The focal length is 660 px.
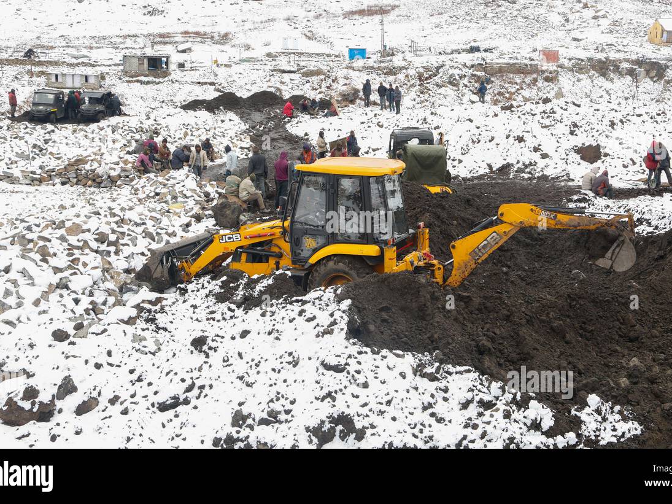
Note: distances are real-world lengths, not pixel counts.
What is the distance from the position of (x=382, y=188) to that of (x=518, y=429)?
12.7 feet

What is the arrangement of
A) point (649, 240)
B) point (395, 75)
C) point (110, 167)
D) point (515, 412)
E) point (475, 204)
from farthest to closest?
point (395, 75), point (110, 167), point (475, 204), point (649, 240), point (515, 412)

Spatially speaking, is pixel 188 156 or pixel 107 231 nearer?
pixel 107 231

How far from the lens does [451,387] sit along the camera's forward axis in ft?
22.2

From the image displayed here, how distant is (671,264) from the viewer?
9.87 meters

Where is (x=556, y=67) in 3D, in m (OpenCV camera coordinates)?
(11.94, -10.01, 35.45)

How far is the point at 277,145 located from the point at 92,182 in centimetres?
791

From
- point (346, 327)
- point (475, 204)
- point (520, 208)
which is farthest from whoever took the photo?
point (475, 204)

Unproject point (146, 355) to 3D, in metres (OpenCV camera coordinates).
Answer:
(-2.32, 1.28, 8.22)

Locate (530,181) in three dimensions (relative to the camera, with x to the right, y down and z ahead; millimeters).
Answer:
(6038, -2190, 20333)

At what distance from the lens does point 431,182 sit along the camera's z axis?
1762cm

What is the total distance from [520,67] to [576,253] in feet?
85.3

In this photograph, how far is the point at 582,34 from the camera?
4457 centimetres

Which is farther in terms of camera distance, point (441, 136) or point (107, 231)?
point (441, 136)

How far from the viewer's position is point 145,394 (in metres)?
7.41

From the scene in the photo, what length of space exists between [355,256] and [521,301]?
7.72 ft

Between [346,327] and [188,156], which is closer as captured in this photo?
[346,327]

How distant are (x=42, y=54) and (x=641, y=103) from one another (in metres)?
34.1

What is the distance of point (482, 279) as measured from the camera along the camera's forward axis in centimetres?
1056

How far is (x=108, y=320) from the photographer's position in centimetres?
902

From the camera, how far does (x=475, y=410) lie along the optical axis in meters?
6.42

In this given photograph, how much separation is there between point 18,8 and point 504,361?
58418 millimetres

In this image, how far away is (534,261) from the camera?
40.2 feet
